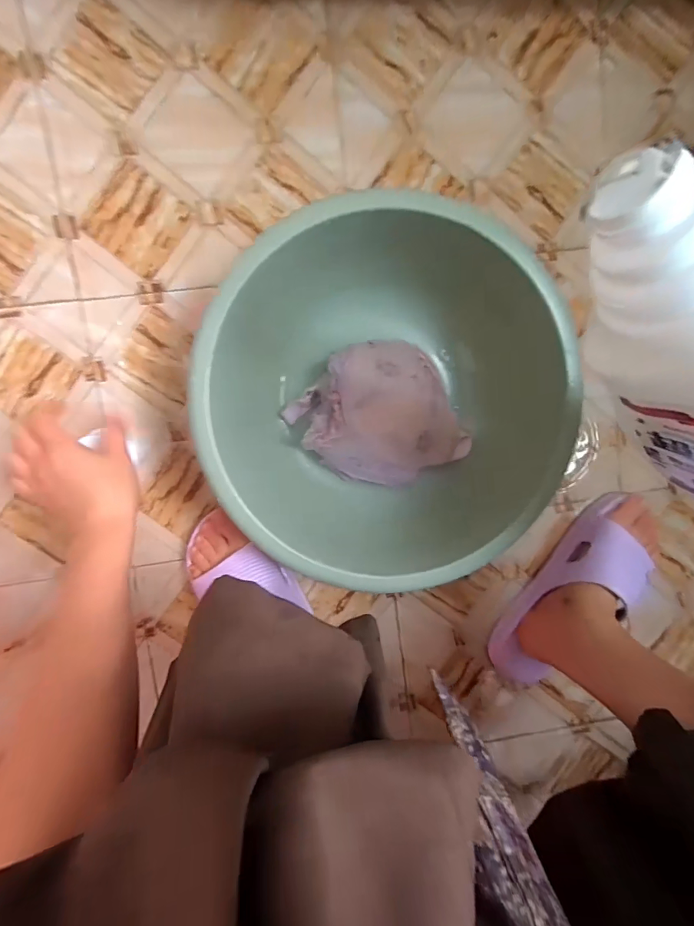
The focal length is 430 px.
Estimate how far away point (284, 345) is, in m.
0.38
